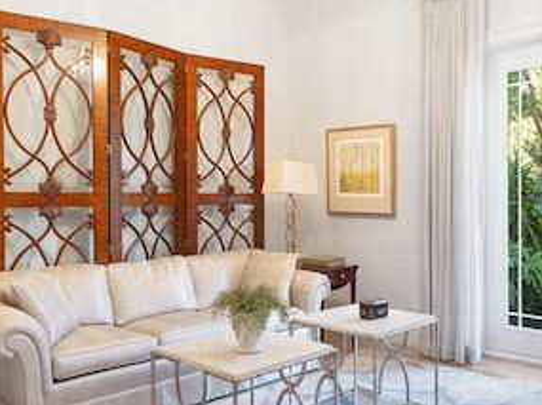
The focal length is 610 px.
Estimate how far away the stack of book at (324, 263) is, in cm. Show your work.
Edges: (297, 263), (345, 263)
Real span ≈ 39.9 cm
Span in the image = 345 - 297 = 48 px
Depth = focal length * real span / span in the image = 610 * 39.9 / 48 = 507.1 cm
